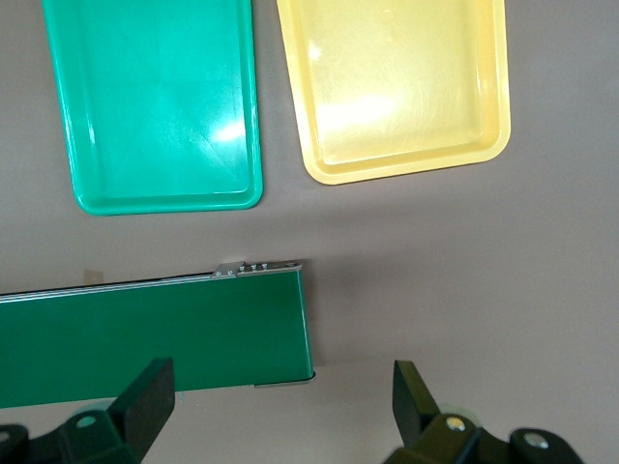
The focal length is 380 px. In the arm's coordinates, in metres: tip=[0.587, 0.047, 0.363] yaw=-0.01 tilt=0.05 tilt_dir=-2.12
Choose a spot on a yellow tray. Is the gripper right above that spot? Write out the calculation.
Yellow tray: pixel (400, 89)
Where the gripper would land: (308, 235)
Gap right in the picture ≈ 0.124 m
Gap up in the picture ≈ 0.193 m
Picture right, in the arm's axes = (cos(yaw), sin(yaw)) = (cos(-0.01), sin(-0.01)) = (1.000, -0.010)
Picture up, in the arm's axes = (-sin(yaw), cos(yaw)) = (0.010, 1.000)
Move = gap right × picture right + gap up × picture up = 0.124 × (1.000, -0.010) + 0.193 × (0.010, 1.000) = (0.126, 0.192) m
New position = tip + move = (0.587, 0.047) + (0.126, 0.192) = (0.713, 0.239) m
Length of the move = √(0.126² + 0.192²) = 0.230 m
Lined up (within 0.02 m)? 0.230 ≥ 0.02, so no
